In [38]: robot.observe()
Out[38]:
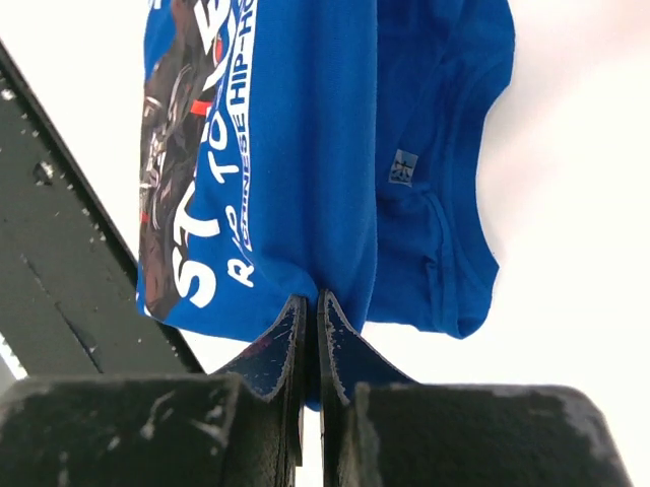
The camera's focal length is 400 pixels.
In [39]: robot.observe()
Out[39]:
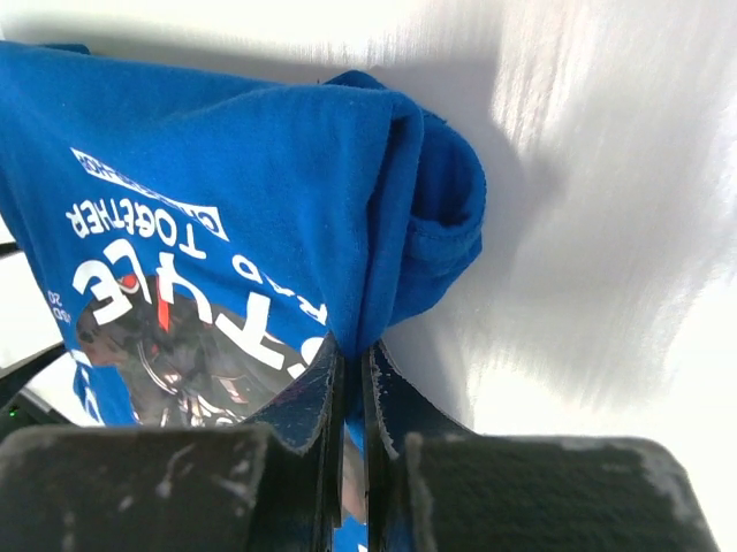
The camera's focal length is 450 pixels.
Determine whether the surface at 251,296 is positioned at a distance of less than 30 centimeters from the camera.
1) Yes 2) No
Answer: 1
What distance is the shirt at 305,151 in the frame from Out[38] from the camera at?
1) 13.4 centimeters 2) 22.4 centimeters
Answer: 1
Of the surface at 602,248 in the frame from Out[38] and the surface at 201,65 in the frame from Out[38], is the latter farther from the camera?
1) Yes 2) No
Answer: 2
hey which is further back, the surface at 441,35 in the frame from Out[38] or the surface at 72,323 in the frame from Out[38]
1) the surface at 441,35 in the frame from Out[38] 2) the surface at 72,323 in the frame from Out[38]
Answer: 2
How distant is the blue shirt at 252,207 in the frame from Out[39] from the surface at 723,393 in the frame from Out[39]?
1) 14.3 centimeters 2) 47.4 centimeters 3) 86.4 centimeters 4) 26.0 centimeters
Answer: 1
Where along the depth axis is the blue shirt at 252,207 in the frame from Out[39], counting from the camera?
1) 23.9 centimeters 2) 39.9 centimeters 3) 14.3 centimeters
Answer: 3
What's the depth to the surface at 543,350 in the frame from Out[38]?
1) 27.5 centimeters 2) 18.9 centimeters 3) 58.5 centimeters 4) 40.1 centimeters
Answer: 1
